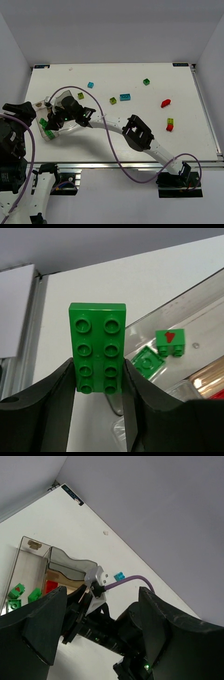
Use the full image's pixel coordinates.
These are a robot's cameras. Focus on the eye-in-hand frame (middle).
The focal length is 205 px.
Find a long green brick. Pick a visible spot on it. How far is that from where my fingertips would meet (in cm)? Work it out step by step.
Where the fingertips would meet: pixel (99, 363), depth ≈ 14.9 cm
Long green brick: pixel (97, 335), depth ≈ 11.9 cm
Ahead = object depth - fingertip depth = 11.9 - 14.9 = -3.0 cm
Right of the fingertips ≈ 0.0 cm
Down from the fingertips ≈ -2.0 cm
Distance = sqrt(ahead^2 + right^2 + down^2) = sqrt((-3.0)^2 + 0.0^2 + (-2.0)^2) = 3.6 cm
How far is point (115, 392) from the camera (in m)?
0.138
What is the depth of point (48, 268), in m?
0.414
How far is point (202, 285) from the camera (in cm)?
21.5
